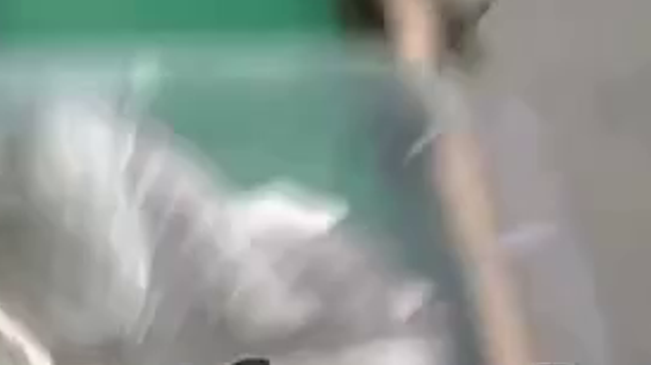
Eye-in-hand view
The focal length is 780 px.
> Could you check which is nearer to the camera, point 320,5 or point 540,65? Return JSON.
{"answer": "point 320,5"}
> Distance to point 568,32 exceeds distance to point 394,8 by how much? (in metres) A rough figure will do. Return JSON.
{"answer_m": 1.2}
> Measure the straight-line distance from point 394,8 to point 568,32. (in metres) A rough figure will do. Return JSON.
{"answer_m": 1.3}
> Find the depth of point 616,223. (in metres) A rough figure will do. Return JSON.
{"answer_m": 1.4}
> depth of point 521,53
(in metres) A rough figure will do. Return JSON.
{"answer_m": 1.5}
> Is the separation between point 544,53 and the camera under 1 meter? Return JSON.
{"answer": false}
